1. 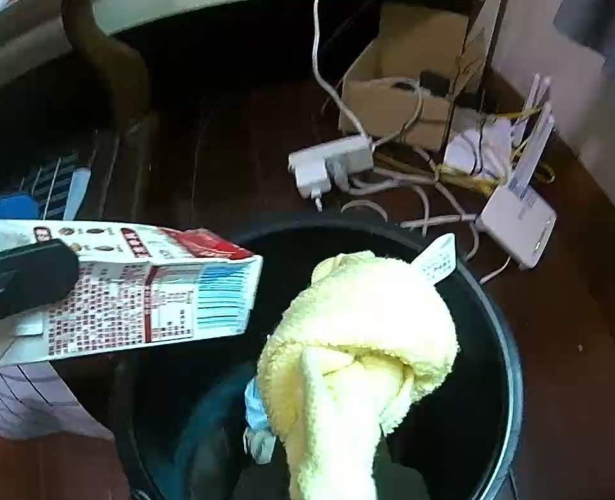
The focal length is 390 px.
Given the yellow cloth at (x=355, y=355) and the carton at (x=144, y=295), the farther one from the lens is the carton.
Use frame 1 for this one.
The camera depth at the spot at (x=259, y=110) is 0.829 meters.
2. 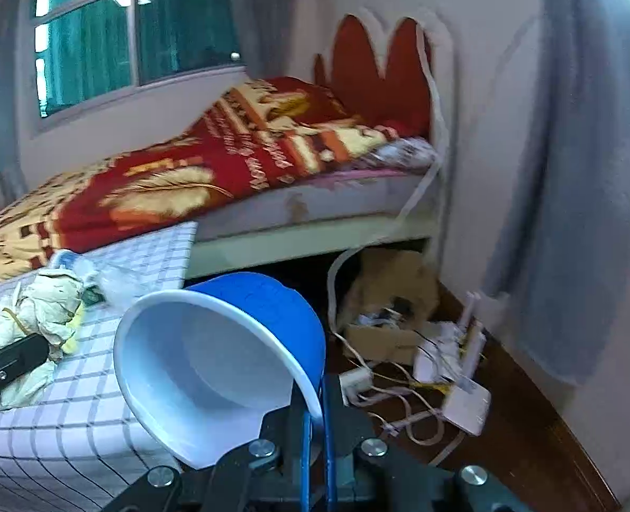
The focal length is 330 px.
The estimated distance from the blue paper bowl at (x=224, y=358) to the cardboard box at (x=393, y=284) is 0.954 meters.
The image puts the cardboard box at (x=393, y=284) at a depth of 1.047 meters.
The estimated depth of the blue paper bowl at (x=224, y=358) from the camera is 0.143 meters.
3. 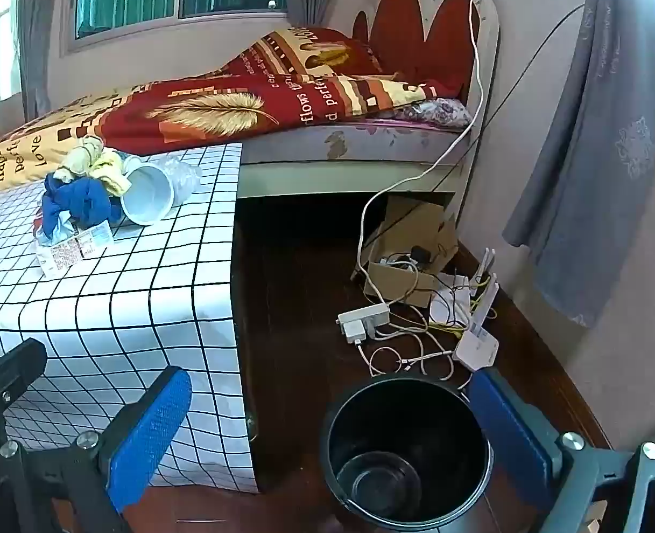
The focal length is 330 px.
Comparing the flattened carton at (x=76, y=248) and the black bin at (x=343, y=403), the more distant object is the black bin.
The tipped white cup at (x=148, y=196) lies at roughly 0.411 meters from the camera.
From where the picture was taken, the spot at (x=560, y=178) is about 0.512 meters away.
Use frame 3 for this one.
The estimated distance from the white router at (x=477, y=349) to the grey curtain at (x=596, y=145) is 0.575 meters.
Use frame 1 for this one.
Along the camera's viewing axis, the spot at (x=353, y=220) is 0.274 meters out.
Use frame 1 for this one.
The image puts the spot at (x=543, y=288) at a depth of 0.514 meters.
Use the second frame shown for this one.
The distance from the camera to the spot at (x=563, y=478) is 0.453 meters.
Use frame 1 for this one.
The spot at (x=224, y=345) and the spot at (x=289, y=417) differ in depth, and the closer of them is the spot at (x=289, y=417).
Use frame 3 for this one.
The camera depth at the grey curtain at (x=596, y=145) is 0.396 meters.
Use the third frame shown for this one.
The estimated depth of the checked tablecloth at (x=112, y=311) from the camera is 0.282 meters.
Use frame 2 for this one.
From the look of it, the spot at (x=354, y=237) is 0.920 meters from the camera.
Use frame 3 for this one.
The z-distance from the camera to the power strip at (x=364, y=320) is 0.833 meters.
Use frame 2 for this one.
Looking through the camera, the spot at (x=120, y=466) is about 0.242 meters away.
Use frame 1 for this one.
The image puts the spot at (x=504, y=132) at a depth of 0.702 meters.
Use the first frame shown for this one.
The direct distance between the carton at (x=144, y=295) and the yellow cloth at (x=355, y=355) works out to 0.080 meters.
